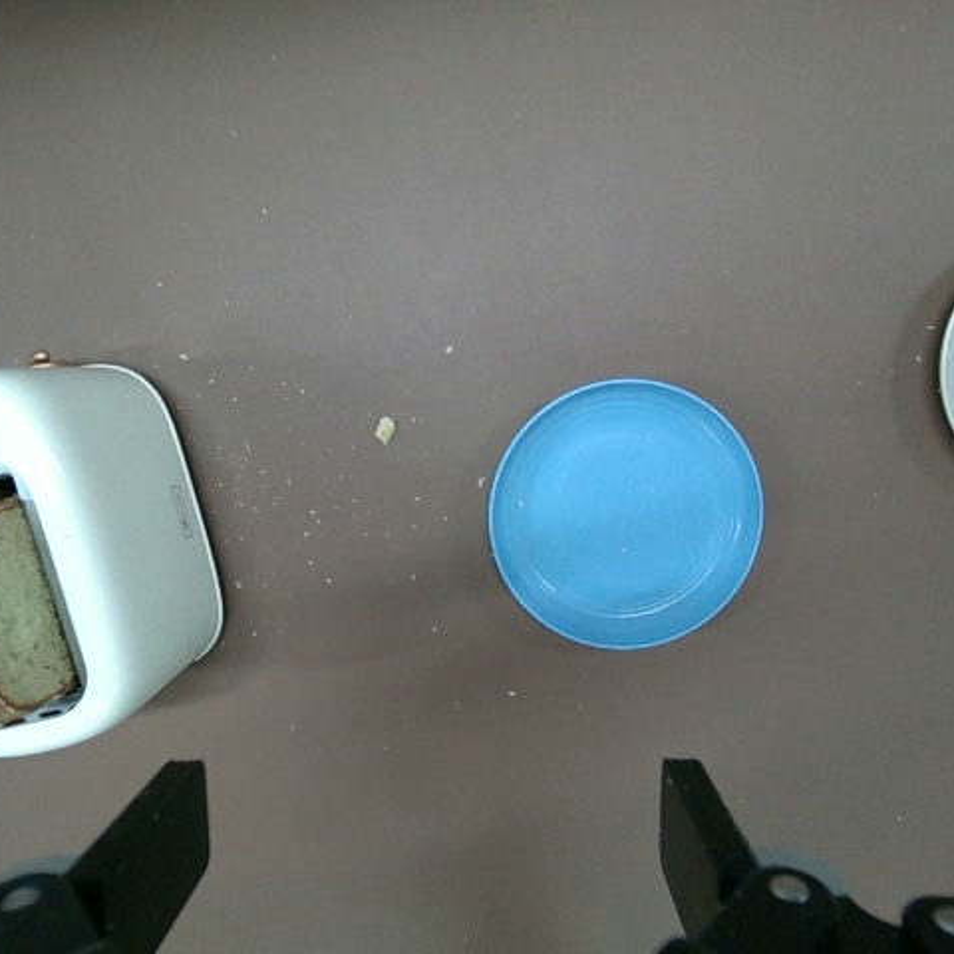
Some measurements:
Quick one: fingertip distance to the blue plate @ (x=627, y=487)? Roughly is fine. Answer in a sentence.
It's 43 centimeters.
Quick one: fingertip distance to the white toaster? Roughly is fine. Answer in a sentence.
It's 36 centimeters.
